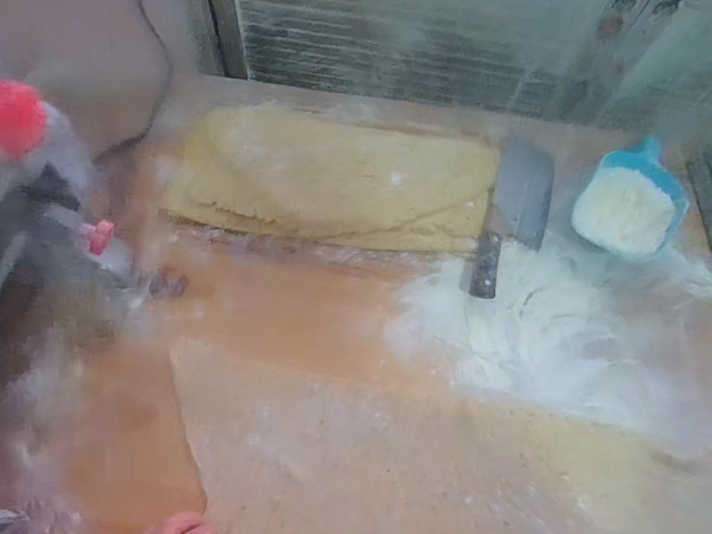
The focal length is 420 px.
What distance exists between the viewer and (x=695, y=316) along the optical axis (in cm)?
56.2

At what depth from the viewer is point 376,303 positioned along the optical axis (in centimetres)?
53.5

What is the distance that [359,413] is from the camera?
1.574 feet

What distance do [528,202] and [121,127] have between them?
0.635 meters

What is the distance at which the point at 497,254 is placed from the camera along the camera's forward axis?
1.850 feet

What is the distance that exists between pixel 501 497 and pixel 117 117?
0.745 meters

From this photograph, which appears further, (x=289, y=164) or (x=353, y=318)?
(x=289, y=164)

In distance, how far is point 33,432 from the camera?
1.487ft

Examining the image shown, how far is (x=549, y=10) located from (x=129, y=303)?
747 mm

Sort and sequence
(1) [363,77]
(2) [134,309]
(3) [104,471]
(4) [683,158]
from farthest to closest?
(1) [363,77] → (4) [683,158] → (2) [134,309] → (3) [104,471]

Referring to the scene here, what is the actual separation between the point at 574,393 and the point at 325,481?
30.6 cm

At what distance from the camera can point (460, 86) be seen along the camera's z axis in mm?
809

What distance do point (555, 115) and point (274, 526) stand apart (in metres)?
0.800

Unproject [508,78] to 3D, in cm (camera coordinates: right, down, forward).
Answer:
(26.9, -33.7, 78.1)

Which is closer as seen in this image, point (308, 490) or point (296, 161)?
point (308, 490)

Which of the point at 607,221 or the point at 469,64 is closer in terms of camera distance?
the point at 607,221

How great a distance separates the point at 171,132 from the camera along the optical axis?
647 millimetres

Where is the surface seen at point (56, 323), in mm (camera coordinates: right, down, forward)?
(-374, 71, 499)

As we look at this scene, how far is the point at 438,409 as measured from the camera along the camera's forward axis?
1.617ft

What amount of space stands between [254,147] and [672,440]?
2.080 feet

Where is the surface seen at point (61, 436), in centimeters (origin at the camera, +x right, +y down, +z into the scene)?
(-33.4, 19.2, 45.3)

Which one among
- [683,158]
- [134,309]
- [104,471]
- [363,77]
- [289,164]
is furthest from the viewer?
[363,77]

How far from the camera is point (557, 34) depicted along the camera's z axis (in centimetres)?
69.8
